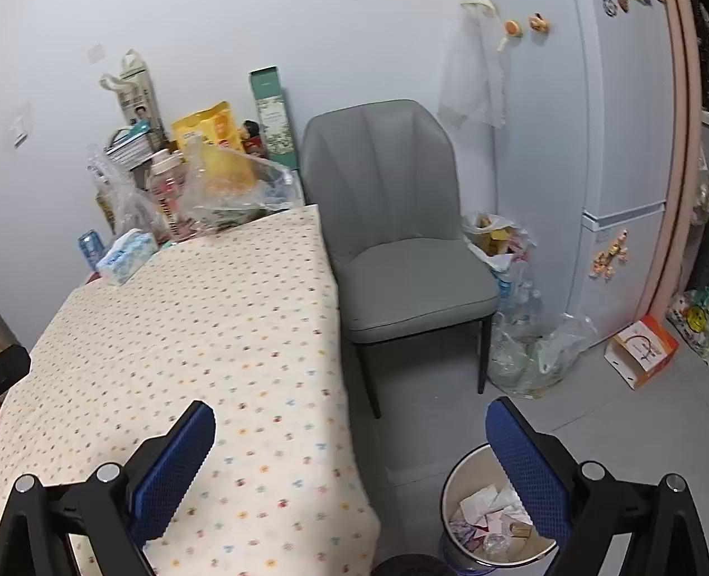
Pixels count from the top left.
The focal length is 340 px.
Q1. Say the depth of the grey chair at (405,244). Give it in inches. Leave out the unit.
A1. 43.7

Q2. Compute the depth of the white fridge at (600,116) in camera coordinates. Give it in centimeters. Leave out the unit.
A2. 60.6

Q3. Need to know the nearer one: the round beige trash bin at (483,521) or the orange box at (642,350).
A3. round beige trash bin

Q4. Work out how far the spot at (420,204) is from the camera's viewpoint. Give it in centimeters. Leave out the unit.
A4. 108.3

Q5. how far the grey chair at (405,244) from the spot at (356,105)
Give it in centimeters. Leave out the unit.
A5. 50.3

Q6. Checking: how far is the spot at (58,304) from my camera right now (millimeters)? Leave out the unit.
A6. 1194

